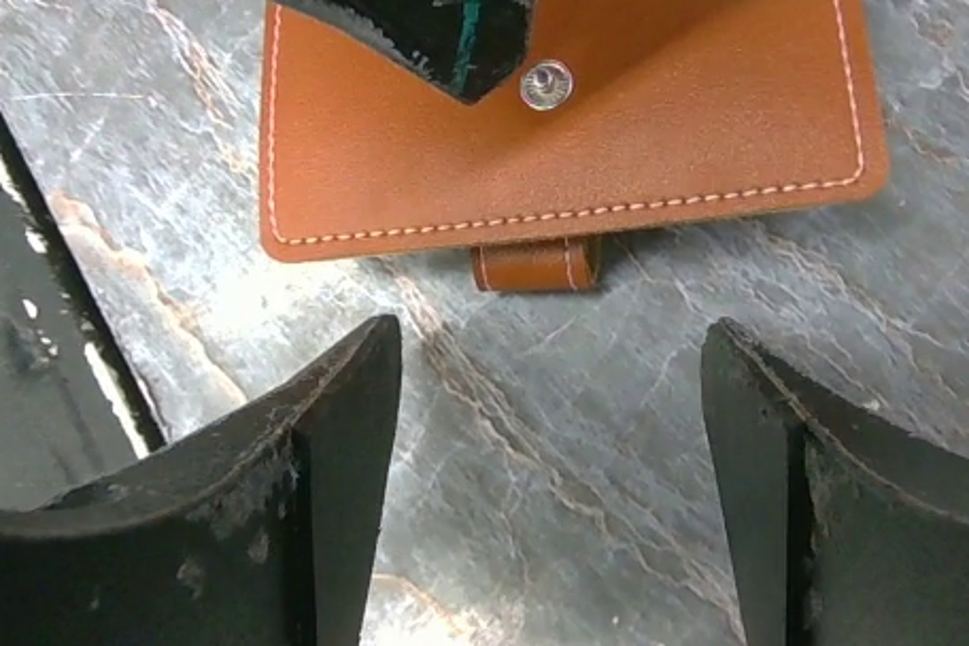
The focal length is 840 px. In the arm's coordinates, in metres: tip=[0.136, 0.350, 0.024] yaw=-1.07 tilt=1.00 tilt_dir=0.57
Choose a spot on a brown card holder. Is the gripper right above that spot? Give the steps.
Brown card holder: pixel (702, 15)
Going straight down, the gripper lands at: (554, 339)
Offset right in the picture ≈ 0.028 m
Offset up in the picture ≈ 0.053 m
Picture right, in the arm's axes = (cos(yaw), sin(yaw)) = (cos(-1.07), sin(-1.07)) = (0.480, -0.877)
Picture up, in the arm's axes = (-sin(yaw), cos(yaw)) = (0.877, 0.480)
Move = offset right * picture right + offset up * picture up = 0.028 * (0.480, -0.877) + 0.053 * (0.877, 0.480) = (0.060, 0.001) m
New position = tip + move = (0.136, 0.350) + (0.060, 0.001) = (0.196, 0.351) m
Distance to move = sqrt(0.060^2 + 0.001^2) = 0.060 m
Lined up (within 0.02 m)? 0.060 >= 0.02, so no
